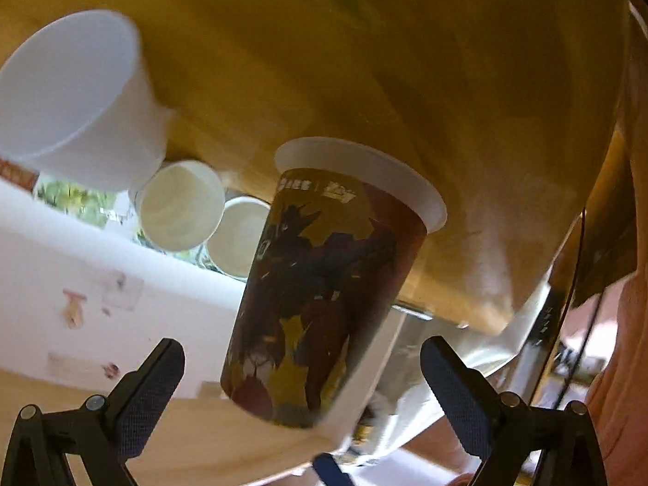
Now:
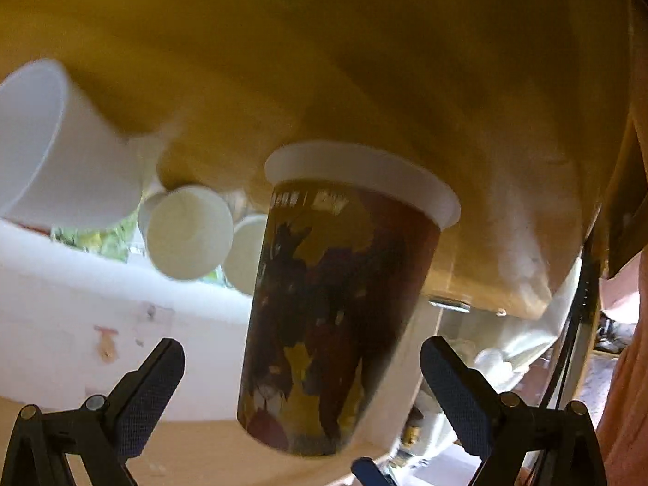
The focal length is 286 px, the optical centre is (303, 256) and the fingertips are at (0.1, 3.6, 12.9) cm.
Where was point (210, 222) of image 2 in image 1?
[202, 199]
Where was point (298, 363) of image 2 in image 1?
[292, 335]
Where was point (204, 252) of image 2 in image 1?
[192, 227]
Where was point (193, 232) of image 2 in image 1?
[184, 207]
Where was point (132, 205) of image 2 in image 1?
[147, 174]
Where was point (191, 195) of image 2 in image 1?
[189, 169]
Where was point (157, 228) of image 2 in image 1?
[150, 198]
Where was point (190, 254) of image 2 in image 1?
[179, 227]
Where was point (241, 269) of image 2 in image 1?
[224, 248]
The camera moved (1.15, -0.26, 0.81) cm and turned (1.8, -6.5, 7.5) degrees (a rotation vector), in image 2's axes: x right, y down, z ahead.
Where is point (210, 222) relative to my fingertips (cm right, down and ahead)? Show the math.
In image 1: (202, 199)
Lens distortion: too large to triangulate
Depth by eye ≈ 19.5 cm
Right of the camera ≈ -6.6 cm
Down from the camera ≈ -2.4 cm
From the fingertips = (right, down, depth) − fingertips = (-6.6, -2.4, 19.5) − (0.1, 3.6, 12.9) = (-6.7, -6.0, 6.6) cm
Is that point where the fingertips would close? no
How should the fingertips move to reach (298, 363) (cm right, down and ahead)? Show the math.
In image 1: (292, 335)
Lens distortion: small
Corrected for the turn = (292, 335) rotated by (-1.8, 6.5, -7.5) degrees = (336, 344)
Disparity in x = 336 − 298 = 38 px
Pixels from centre = 336 − 303 = 33 px
Depth = (focal length × move right − pixels from centre × move ahead) ÷ disparity = (286 × 1.15 − 33 × 0.81) ÷ 38 = (328.9 − 26.73) ÷ 38 = 302.17 ÷ 38 = 8.0 cm
Right of the camera = (x − centre x) × depth ÷ focal length = (298 − 303) × 8.0 ÷ 286 = -0.1 cm
Down from the camera = (y − centre y) × depth ÷ focal length = (363 − 256) × 8.0 ÷ 286 = 3.0 cm
From the fingertips = (right, down, depth) − fingertips = (-0.1, 3.0, 8.0) − (0.1, 3.6, 12.9) = (-0.2, -0.6, -4.9) cm
Is that point where the fingertips would close? maybe
